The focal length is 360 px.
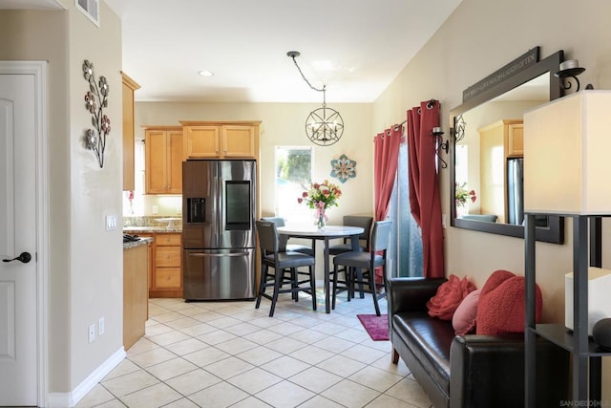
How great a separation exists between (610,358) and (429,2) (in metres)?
2.58

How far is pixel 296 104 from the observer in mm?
5695

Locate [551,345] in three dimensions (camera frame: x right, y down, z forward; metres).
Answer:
(1.12, 0.65, 1.65)

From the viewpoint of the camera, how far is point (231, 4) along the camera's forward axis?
2.83 meters

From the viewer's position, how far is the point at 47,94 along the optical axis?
2.34m

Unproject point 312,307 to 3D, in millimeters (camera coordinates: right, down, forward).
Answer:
(88, 1268, 4441)

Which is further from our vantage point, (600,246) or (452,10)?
(452,10)

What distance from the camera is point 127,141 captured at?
331 centimetres

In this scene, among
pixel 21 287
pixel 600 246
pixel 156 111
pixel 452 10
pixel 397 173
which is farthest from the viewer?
pixel 156 111

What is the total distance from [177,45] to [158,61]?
559 mm

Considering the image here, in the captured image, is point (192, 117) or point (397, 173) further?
point (192, 117)

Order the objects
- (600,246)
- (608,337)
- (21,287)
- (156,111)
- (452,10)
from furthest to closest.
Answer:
1. (156,111)
2. (452,10)
3. (21,287)
4. (600,246)
5. (608,337)

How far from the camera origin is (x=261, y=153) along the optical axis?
18.6 feet

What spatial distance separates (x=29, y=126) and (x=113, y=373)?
1865mm

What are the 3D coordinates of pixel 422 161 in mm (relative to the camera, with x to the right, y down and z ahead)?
(1060, -381, 3273)

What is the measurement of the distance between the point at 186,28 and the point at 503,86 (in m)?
2.62

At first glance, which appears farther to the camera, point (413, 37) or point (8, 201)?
point (413, 37)

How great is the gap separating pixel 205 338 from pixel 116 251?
120 cm

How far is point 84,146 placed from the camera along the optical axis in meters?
2.51

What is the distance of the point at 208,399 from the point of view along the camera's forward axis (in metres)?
2.38

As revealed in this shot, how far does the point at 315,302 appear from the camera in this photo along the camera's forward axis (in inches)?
171

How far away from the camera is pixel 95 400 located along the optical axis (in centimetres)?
237

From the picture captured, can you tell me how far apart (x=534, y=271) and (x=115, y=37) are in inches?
130
